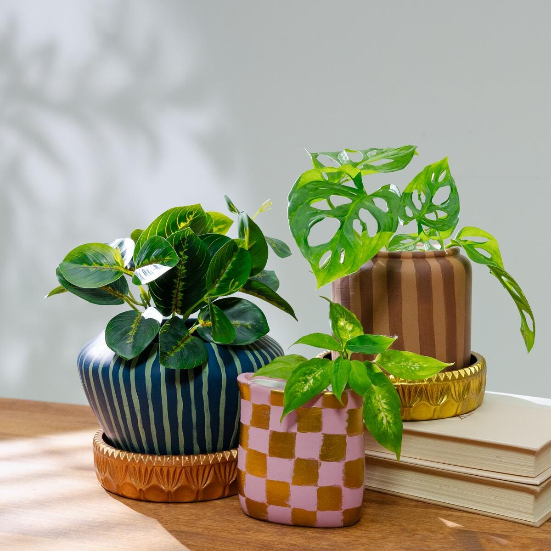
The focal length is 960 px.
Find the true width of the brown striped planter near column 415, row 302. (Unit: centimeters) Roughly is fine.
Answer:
About 11 centimeters, judging by the image.
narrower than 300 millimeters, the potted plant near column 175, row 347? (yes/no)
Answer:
yes
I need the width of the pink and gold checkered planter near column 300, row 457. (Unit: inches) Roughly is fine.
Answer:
I'd put it at 4 inches.
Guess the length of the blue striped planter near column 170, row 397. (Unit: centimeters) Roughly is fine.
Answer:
I'd put the blue striped planter near column 170, row 397 at 15 centimeters.
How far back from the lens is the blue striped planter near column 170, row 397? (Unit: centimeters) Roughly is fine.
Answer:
Around 73 centimeters.
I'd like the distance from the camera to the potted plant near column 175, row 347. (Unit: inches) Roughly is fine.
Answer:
That's 29 inches.
